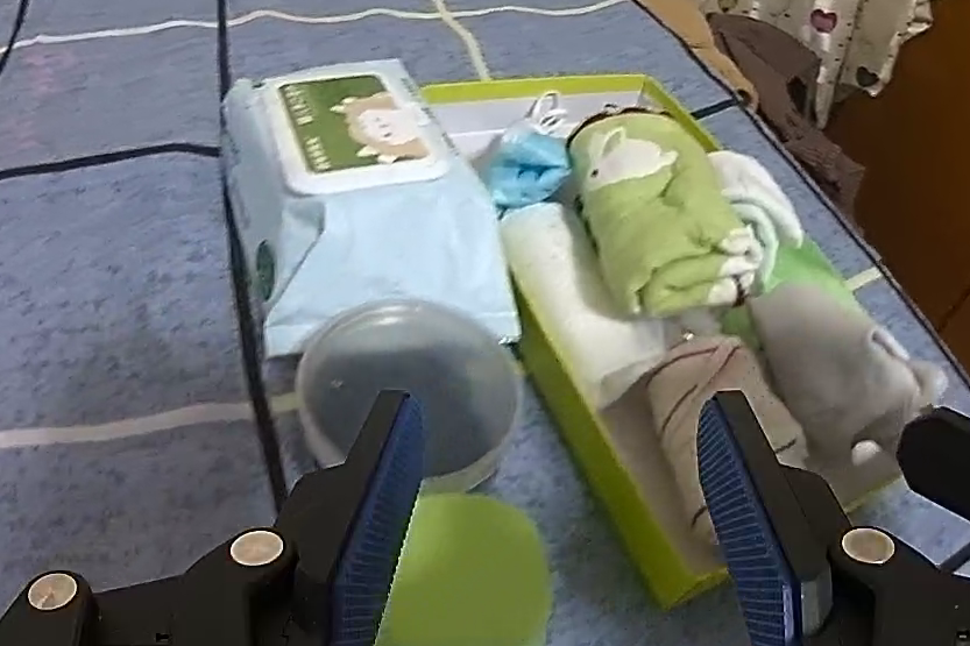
Operator: Please state how far the green-rimmed box at (632, 494) has to travel left/right, up/down and forward/back, in directions relative to the camera, to get to the green towel at (672, 241). (in mm)
Robot: Right: 16mm, up: 85mm, forward: 26mm
Operator: Is the green towel at (672, 241) skinnier than 40mm?
Robot: No
